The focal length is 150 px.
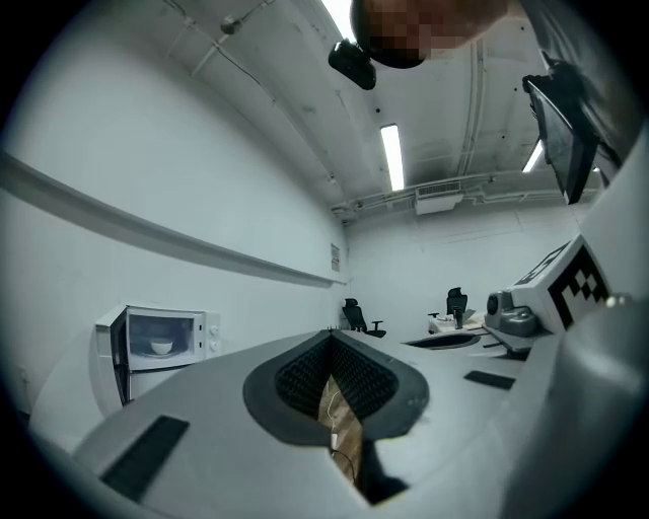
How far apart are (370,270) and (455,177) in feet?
8.044

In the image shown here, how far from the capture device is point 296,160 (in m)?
2.012

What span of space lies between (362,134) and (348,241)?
2321 mm

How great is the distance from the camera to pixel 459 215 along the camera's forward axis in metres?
2.612

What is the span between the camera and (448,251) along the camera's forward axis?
2.625 meters

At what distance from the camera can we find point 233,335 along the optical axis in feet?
3.724

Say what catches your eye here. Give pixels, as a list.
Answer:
- microwave (163, 341)

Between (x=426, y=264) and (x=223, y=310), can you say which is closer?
(x=223, y=310)

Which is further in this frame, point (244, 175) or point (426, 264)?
point (426, 264)

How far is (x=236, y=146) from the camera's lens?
120.3cm

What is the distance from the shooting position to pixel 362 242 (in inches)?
137.77

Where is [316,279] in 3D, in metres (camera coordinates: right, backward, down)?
(-0.152, -2.486, 0.326)

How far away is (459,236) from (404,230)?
3.957 ft

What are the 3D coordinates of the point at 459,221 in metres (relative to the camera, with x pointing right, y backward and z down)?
(2.847, -2.598, -0.812)

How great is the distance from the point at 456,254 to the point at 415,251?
871 mm

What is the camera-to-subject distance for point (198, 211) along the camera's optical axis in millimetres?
896

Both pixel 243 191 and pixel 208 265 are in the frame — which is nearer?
pixel 208 265

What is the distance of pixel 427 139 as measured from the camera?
5.587 ft
